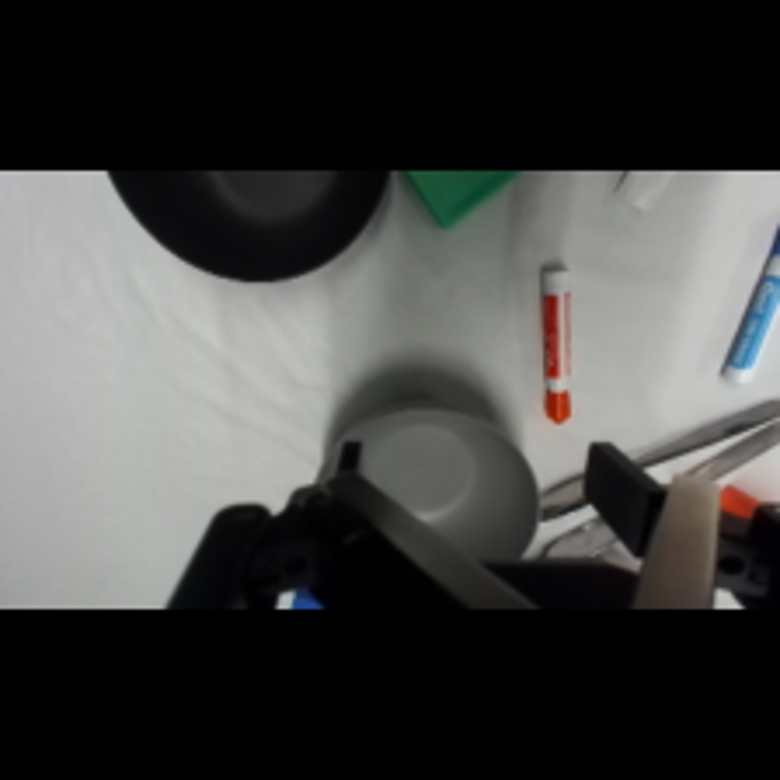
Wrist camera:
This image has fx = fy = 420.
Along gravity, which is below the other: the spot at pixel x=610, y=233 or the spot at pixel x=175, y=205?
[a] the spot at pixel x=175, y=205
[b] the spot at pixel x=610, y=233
b
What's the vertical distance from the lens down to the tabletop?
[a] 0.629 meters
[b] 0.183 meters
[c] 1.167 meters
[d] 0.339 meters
d
